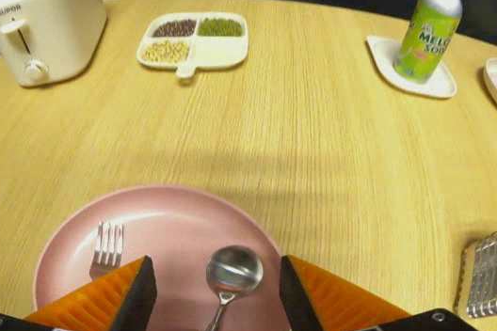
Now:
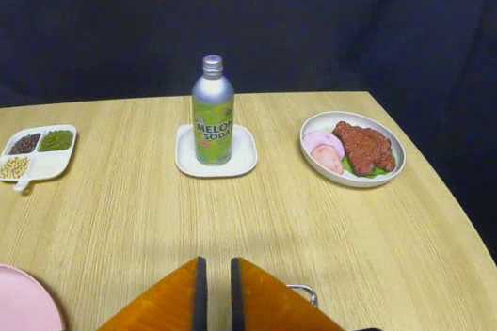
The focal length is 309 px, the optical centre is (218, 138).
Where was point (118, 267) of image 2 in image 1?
[340, 185]
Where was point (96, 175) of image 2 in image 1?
[284, 71]
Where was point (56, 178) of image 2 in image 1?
[231, 68]
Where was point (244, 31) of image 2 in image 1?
out of view
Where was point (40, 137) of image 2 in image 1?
[194, 23]
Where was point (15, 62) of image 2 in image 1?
out of view
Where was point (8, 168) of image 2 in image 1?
[155, 52]
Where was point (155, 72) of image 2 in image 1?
out of view
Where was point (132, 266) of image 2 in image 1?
[358, 185]
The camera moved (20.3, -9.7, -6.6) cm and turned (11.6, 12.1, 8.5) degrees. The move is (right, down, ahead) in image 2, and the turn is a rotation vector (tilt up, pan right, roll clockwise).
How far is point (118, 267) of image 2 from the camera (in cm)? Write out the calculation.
Match in image 1: (340, 185)
Lens distortion: too large to triangulate
Depth ~ 36.0 cm
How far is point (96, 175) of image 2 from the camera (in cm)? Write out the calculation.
Match in image 1: (284, 71)
Lens distortion: too large to triangulate
Depth ~ 50.1 cm
